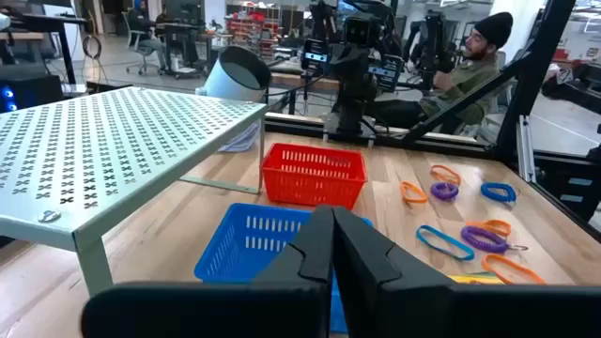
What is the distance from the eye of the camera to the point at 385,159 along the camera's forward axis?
61.3 cm

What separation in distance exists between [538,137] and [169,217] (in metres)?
0.794

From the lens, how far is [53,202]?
0.555 feet

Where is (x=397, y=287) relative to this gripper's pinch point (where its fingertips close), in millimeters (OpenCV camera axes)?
(7, 2, -54)

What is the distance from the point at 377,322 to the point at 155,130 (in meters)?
0.281

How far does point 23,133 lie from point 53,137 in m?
0.026

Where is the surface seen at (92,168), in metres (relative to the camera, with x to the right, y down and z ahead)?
(-0.144, -0.002, 0.207)

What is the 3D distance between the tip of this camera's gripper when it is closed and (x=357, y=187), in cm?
33.1

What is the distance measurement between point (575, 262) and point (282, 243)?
1.142ft

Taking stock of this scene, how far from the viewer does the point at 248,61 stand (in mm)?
602

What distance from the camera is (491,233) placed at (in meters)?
0.400

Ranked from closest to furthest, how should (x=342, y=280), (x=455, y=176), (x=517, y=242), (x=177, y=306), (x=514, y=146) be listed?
(x=177, y=306), (x=342, y=280), (x=517, y=242), (x=455, y=176), (x=514, y=146)

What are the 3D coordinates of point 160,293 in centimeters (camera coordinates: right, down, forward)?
(-1.6, 1.4, 3.5)

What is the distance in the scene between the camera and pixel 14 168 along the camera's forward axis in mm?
199

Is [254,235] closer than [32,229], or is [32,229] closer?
[32,229]

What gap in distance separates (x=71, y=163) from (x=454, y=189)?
1.635 ft

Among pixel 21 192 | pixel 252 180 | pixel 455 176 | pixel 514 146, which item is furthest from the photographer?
pixel 514 146

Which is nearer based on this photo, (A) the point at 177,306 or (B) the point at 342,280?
(A) the point at 177,306

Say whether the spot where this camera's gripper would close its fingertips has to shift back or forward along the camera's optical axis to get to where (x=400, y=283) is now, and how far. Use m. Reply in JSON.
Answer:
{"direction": "back", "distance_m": 0.052}

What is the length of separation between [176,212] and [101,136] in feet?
0.570

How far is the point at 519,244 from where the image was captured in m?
0.387

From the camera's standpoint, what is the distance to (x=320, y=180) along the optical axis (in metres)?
0.438

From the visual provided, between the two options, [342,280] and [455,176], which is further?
[455,176]

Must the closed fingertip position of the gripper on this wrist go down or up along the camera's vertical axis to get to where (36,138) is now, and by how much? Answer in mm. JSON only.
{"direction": "up", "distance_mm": 46}

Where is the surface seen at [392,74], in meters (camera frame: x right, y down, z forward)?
(0.159, -0.170, 0.533)

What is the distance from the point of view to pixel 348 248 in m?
0.078

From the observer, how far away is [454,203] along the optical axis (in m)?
0.472
